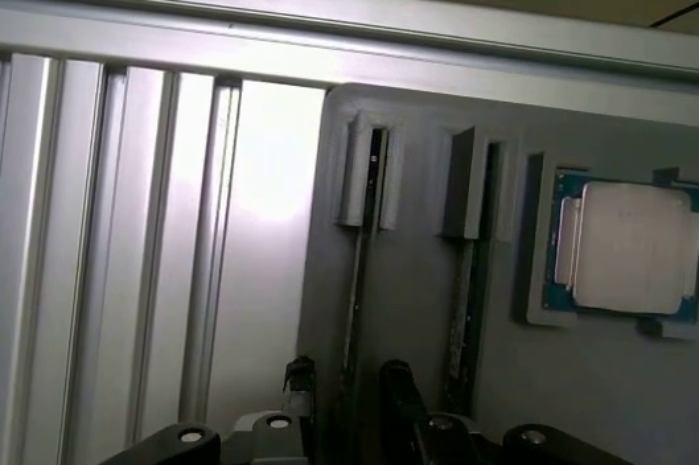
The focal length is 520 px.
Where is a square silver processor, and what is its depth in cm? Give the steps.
Pixel: (629, 238)
Edges: (559, 241), (698, 255)
Span in the image = sqrt((698 - 559)^2 + (255 - 241)^2) = 140 px
Real span: about 4.8 cm
Distance = focal length * real span / span in the image = 520 * 4.8 / 140 = 17.8 cm
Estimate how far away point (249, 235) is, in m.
0.18
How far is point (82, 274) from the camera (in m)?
0.18
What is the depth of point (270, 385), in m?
0.18
